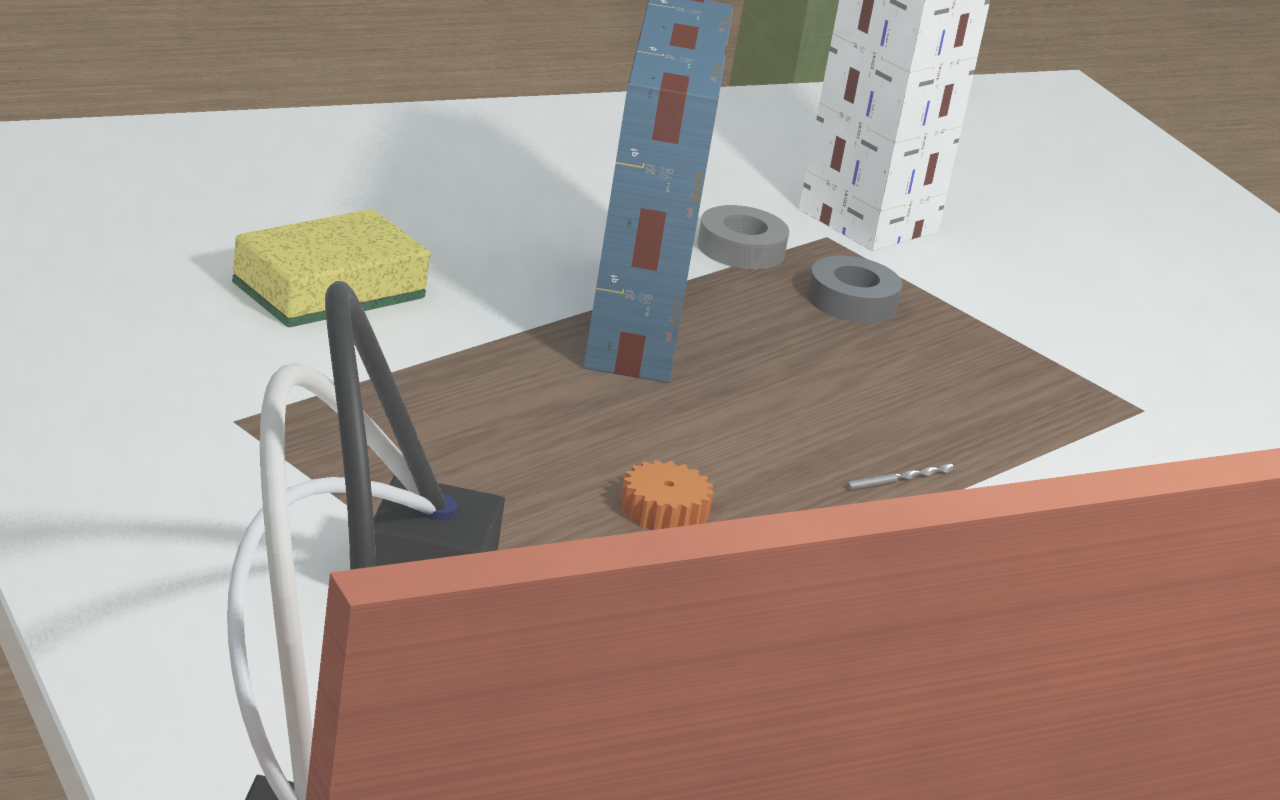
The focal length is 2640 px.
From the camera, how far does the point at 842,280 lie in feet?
5.956

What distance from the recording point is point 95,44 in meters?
3.630

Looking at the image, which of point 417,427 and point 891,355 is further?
point 891,355

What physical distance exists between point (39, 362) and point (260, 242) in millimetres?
175

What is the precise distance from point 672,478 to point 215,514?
10.37 inches

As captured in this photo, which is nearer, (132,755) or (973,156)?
(132,755)

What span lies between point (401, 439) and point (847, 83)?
2.059 feet

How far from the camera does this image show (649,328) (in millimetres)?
1647

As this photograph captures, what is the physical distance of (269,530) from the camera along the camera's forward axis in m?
1.104

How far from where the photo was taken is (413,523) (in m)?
1.393

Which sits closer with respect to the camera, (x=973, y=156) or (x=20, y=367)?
(x=20, y=367)

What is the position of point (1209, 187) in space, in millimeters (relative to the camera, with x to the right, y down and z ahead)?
(449, -168, 2081)

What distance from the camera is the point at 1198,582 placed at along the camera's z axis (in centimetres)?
103.4

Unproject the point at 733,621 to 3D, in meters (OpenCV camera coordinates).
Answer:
(0.033, 0.078, 0.933)

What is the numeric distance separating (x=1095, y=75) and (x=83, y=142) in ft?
8.292

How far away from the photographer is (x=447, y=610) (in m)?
0.873

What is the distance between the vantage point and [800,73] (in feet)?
10.300

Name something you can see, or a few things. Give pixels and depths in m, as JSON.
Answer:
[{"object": "box", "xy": [657, 187], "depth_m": 1.602}]
